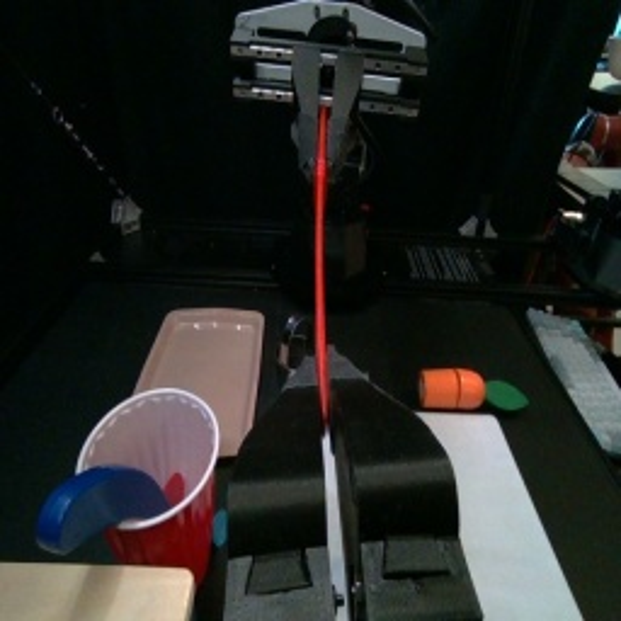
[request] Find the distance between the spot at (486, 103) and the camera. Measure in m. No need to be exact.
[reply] 0.70 metres
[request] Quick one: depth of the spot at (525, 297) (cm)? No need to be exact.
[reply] 61 centimetres
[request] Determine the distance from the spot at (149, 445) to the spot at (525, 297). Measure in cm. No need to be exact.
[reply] 58 centimetres
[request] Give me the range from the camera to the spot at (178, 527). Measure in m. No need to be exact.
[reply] 0.24 metres
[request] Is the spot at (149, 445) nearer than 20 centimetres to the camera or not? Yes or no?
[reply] No
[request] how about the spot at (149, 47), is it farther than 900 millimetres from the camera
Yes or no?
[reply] No
